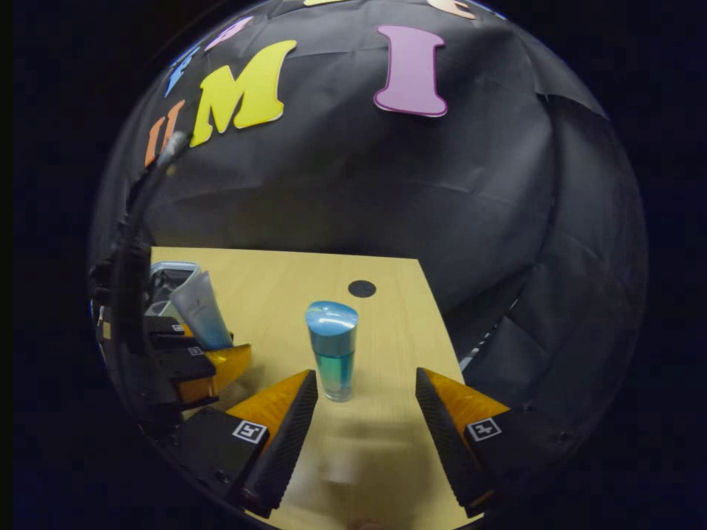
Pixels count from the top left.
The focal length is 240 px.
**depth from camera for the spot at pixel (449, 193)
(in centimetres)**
57.7 centimetres

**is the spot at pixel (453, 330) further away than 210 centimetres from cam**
no

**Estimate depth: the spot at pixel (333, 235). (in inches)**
26.1 inches

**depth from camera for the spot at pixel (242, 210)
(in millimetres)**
634 millimetres

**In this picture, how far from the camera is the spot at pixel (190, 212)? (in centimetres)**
62.6 centimetres

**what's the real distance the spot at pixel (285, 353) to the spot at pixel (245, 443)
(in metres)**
0.310 metres

